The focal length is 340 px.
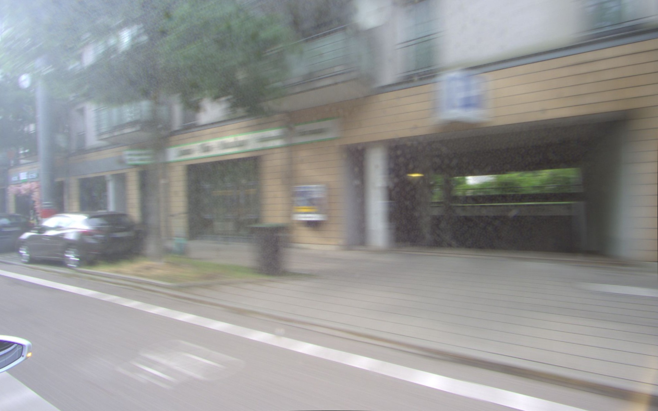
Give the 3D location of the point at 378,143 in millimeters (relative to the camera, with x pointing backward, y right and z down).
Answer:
(-9406, 1381, -1833)

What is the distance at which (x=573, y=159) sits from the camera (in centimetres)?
1393

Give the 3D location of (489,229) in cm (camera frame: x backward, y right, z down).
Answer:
(-2613, 1244, 131)

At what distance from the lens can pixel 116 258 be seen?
397 inches

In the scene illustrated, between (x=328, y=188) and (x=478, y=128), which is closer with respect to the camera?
(x=478, y=128)

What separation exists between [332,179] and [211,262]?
160 inches

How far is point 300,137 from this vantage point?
10484 mm

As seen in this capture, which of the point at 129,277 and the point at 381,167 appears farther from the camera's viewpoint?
the point at 381,167

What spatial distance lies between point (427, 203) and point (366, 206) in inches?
137

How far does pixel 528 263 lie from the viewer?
24.4ft

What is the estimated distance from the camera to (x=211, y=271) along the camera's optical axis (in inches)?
293

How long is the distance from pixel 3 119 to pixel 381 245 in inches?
796

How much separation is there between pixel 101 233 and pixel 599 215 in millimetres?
15157

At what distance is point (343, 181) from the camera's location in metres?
10.0

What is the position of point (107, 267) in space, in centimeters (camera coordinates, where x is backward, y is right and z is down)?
(-804, -532, 128)

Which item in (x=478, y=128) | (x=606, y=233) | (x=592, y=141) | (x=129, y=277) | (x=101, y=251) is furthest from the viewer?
(x=592, y=141)

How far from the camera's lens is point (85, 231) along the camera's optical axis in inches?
334

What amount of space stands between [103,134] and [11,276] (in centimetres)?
858

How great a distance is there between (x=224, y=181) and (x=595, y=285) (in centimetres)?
1145

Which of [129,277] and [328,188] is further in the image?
[328,188]

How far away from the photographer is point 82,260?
8583 millimetres

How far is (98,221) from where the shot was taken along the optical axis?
10074 mm

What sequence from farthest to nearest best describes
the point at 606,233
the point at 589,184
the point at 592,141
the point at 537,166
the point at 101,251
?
the point at 537,166, the point at 589,184, the point at 592,141, the point at 606,233, the point at 101,251
